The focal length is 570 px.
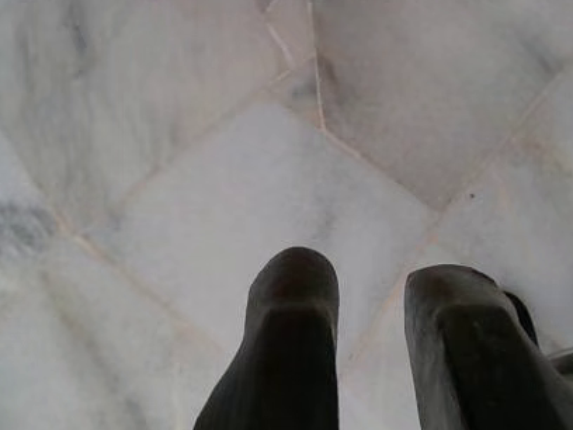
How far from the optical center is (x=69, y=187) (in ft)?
2.459

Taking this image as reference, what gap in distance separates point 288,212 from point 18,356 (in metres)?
0.410

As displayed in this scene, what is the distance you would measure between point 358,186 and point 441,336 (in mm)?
584

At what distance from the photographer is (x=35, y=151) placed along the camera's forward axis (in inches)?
30.13

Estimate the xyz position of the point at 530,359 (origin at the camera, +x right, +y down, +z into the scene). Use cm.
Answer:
(2.8, 1.7, 6.3)

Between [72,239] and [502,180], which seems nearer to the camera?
[502,180]

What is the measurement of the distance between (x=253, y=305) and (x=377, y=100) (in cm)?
57.9

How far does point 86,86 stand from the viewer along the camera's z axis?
749 mm

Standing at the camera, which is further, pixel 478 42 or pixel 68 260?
pixel 68 260

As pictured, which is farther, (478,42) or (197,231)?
(197,231)

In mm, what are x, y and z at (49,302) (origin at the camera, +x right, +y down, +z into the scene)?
(-303, 114, 752)

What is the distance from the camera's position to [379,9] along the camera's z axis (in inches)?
25.83

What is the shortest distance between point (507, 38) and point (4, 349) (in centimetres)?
73.0

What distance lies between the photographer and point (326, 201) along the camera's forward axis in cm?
65.9

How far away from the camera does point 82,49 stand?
29.65 inches

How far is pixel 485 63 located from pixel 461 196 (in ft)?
0.483

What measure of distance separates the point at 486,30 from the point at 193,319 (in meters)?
0.474

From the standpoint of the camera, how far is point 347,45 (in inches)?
26.10

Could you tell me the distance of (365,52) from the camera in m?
0.657

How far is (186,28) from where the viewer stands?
2.348ft

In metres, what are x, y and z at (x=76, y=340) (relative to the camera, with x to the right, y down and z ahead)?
(-0.267, 0.161, 0.740)
